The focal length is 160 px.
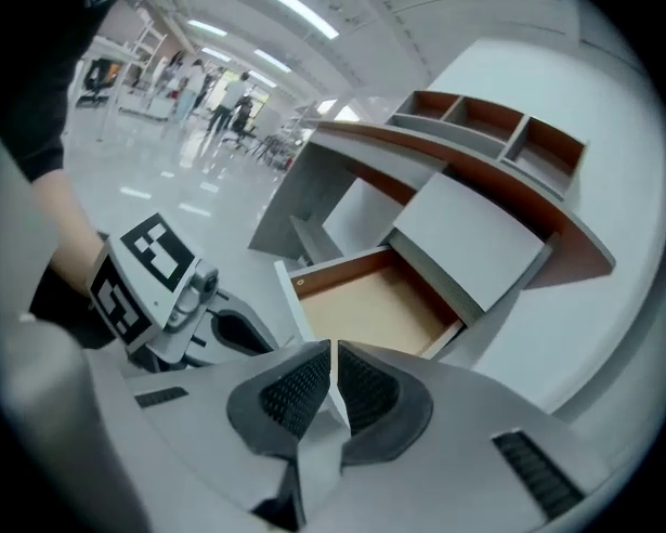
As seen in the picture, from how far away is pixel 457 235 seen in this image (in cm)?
19.3

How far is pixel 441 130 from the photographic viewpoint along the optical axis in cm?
49.8

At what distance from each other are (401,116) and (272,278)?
1.062m

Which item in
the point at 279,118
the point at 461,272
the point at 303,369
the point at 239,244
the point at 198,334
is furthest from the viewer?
the point at 279,118

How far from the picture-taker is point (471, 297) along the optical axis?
173 millimetres

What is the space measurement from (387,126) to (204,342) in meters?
0.456

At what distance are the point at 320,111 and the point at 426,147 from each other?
4453mm

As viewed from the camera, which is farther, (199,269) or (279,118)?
(279,118)

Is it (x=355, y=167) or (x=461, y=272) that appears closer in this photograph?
(x=461, y=272)

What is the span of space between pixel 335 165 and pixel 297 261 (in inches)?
24.62

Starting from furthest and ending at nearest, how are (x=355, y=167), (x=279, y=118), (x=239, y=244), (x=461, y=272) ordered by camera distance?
1. (x=279, y=118)
2. (x=239, y=244)
3. (x=355, y=167)
4. (x=461, y=272)

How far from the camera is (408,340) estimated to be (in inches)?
9.29

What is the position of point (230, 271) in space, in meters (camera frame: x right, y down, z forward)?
(-0.476, 0.024, 0.692)

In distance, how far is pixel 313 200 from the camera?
830 millimetres

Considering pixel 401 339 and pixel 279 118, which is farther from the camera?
pixel 279 118

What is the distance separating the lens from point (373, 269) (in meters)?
0.313

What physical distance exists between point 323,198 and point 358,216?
0.704ft

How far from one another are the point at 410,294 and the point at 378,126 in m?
0.366

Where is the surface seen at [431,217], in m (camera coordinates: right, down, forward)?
(0.152, -0.076, 0.224)

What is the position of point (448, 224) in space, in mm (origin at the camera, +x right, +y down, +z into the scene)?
(168, -60, 203)

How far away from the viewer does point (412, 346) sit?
230 mm

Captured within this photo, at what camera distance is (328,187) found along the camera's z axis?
811 millimetres

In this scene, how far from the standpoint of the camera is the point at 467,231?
0.184 m
